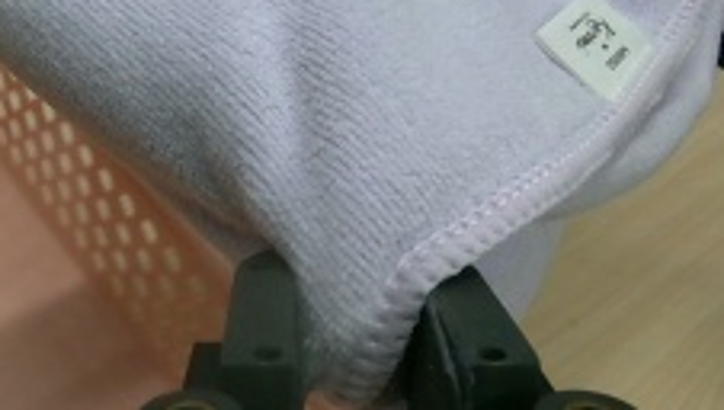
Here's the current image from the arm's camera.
point (571, 328) behind point (414, 1) (depth) ... 0.258 m
further back: point (610, 84) or point (344, 180) ... point (610, 84)
point (453, 78) camera depth ... 0.108 m
distance from camera to point (123, 65) ... 0.100 m
